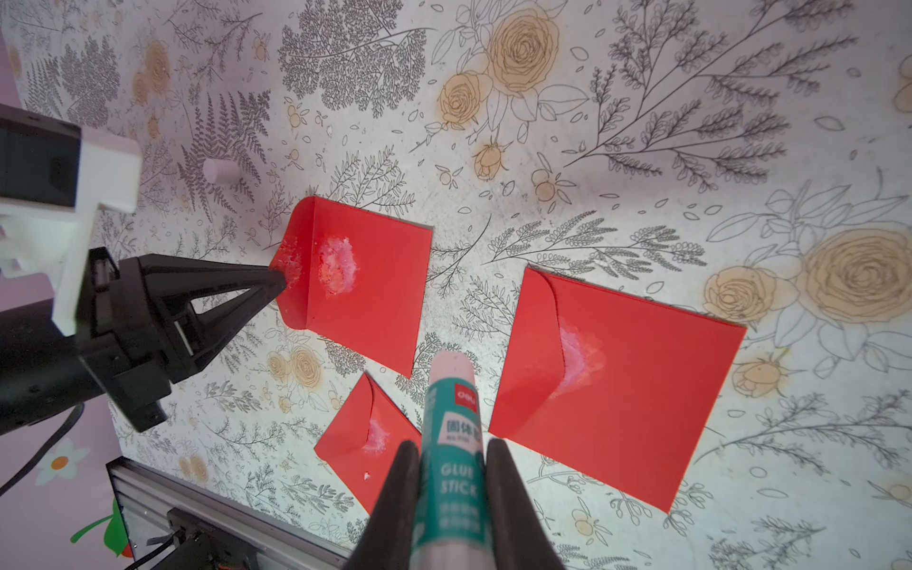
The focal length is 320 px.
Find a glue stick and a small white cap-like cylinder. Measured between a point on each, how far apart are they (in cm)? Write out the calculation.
Glue stick: pixel (451, 414), depth ≈ 8.5 cm
Small white cap-like cylinder: pixel (220, 169), depth ≈ 28.1 cm
Difference across the image ≈ 23.8 cm
Depth difference = 28.1 - 8.5 = 19.6 cm
Straight-line distance = sqrt(difference across the image^2 + depth difference^2) = sqrt(23.8^2 + 19.6^2) = 30.8 cm
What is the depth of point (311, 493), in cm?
32.6
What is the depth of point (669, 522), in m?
0.183
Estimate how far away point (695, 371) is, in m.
0.165
